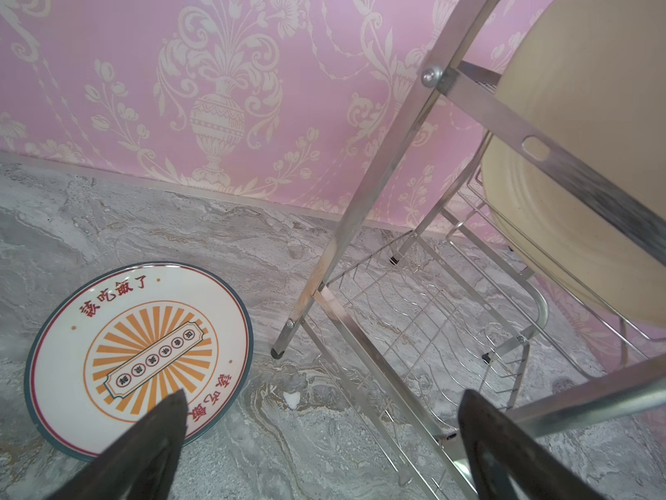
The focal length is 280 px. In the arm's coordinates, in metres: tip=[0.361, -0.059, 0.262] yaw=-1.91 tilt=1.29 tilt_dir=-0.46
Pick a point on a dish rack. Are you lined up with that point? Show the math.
Dish rack: pixel (374, 182)
Going straight down, the gripper lands at: (219, 495)
Gap right in the image: about 0.031 m
Gap up in the image: about 0.128 m
Image right, in the arm's axes = (cos(yaw), sin(yaw)) = (cos(-1.91), sin(-1.91)) = (-0.333, -0.943)
Image up, in the arm's axes = (-sin(yaw), cos(yaw)) = (0.943, -0.333)
Move = gap right * image right + gap up * image up = 0.031 * (-0.333, -0.943) + 0.128 * (0.943, -0.333) = (0.110, -0.072) m
New position = tip + move = (0.361, -0.059) + (0.110, -0.072) = (0.471, -0.131) m
Distance to move = sqrt(0.110^2 + (-0.072)^2) = 0.131 m
Lined up (within 0.02 m)? 0.131 >= 0.02, so no
